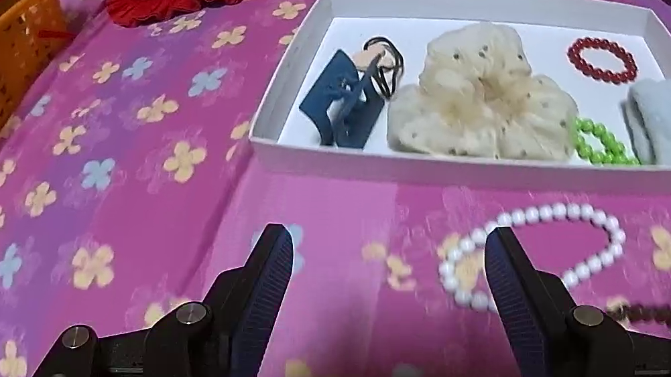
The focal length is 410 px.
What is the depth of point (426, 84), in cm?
27.6
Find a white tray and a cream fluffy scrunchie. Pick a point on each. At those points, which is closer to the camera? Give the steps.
White tray: at (409, 15), depth ≈ 40.0 cm
Cream fluffy scrunchie: at (479, 100), depth ≈ 27.2 cm
Comparison: 27.2 < 40.0
Answer: cream fluffy scrunchie
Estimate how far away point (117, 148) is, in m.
0.306
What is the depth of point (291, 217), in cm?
25.2
